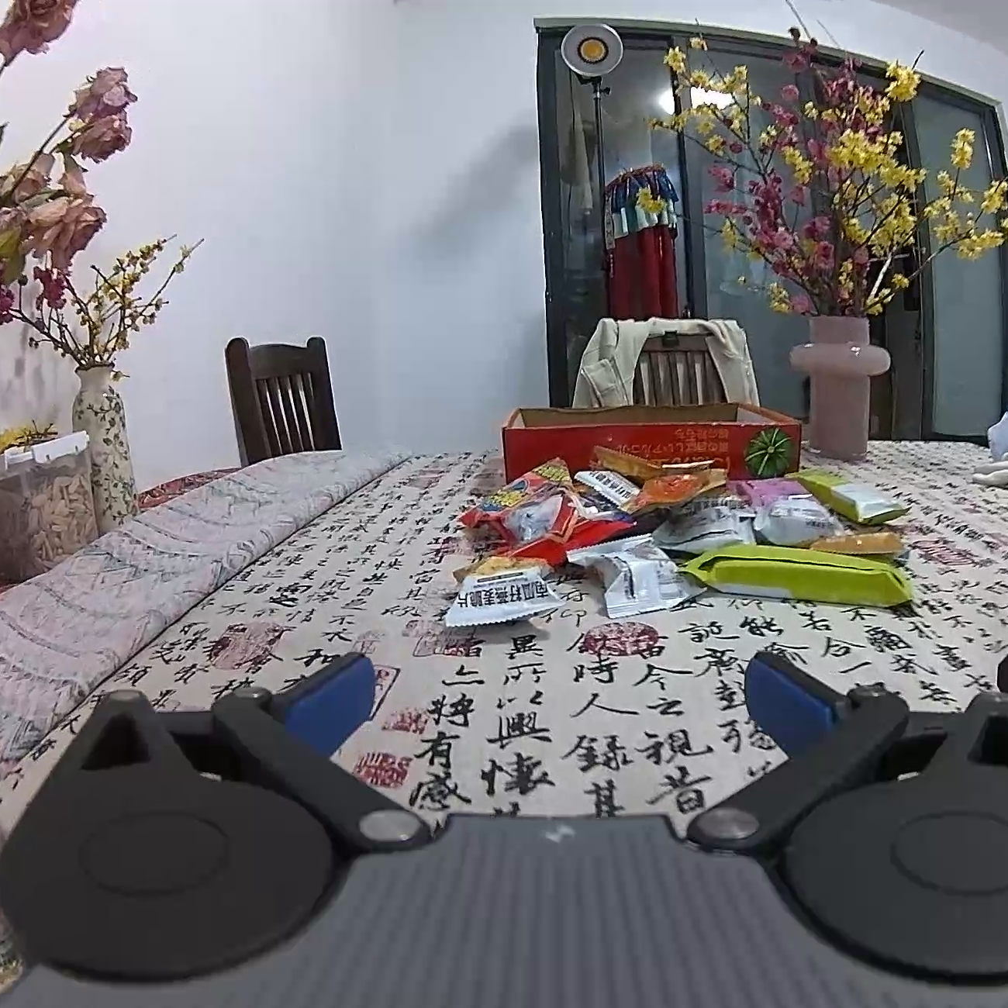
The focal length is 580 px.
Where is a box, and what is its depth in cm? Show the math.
Position in the image: (754, 443)
Edge pixels: (502, 443), (799, 441)
Size in the image = √((799 - 502)² + (443 - 441)²) = 297 px
Physical size ≈ 31.8 cm
Distance from the camera = focal length · physical size / size in the image = 580 · 31.8 / 297 = 62.1 cm
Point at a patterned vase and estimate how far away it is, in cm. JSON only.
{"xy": [98, 414], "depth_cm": 46.8}
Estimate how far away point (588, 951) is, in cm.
4.1
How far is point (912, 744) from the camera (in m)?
0.078
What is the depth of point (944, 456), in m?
0.756
